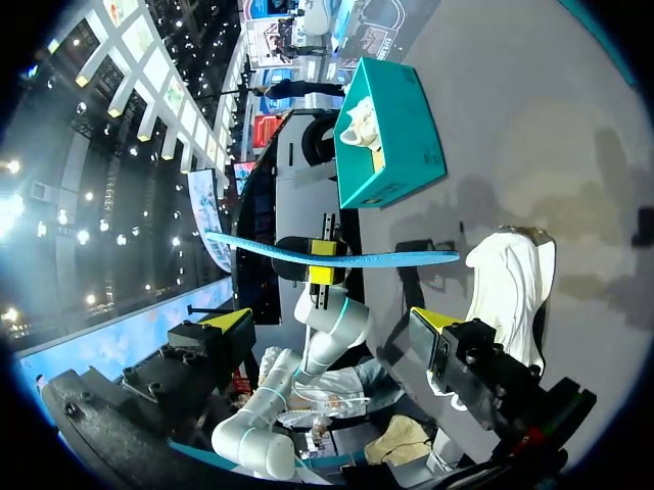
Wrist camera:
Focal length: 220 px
What is the distance between the camera and the spot at pixel (200, 288) in mm? Digits only.
=> 5871
For the shoe @ (511, 282) and the spot at pixel (245, 142), whose distance to the camera is larger?
=> spot at pixel (245, 142)
Given 200 mm, is the spot at pixel (460, 209) nearer the camera than that?
=> no
So which is further, the spot at pixel (308, 407) or the spot at pixel (378, 293)?
=> spot at pixel (308, 407)
The spot at pixel (419, 132) is how far from the camera in mm? Digits only.
=> 369
Give me the depth of the spot at pixel (453, 159). [mm] Digits only.
=> 350
What's the length of the vector from the shoe @ (511, 282) to the spot at pixel (308, 407) in mm? Digits only.
=> 1455
